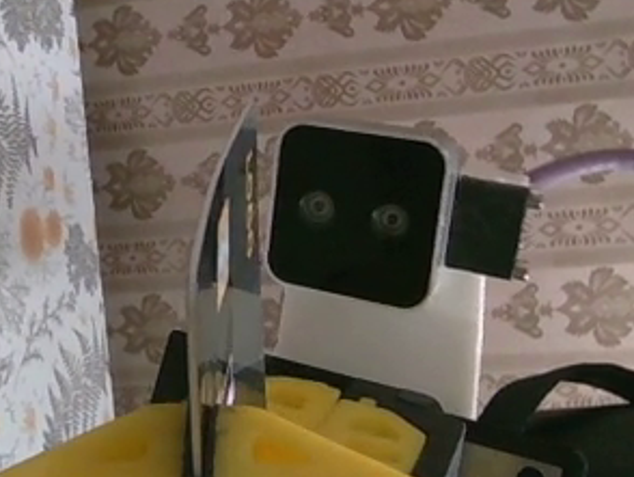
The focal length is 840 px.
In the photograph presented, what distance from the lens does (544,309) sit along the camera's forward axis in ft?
2.56

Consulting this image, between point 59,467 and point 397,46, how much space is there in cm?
71.8

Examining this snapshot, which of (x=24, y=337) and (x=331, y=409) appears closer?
(x=331, y=409)

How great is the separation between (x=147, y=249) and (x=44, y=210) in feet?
0.61

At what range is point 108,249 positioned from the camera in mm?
810

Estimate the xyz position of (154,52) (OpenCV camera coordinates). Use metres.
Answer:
(-0.156, -0.177, 0.783)

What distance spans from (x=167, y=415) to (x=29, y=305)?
540 mm

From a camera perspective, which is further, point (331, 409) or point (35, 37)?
point (35, 37)

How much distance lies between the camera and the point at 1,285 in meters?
0.55

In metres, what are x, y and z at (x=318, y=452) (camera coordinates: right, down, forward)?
(0.000, 0.020, 0.082)

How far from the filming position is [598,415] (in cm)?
27.3

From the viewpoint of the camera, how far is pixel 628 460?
26.0 centimetres

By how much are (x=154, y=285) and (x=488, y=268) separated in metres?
0.63

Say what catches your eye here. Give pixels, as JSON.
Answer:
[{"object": "thin dark card", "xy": [227, 249]}]

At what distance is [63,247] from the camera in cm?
65.8

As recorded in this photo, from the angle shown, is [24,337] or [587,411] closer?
[587,411]

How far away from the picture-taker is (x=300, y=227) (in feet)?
0.70

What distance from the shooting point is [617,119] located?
2.468 ft
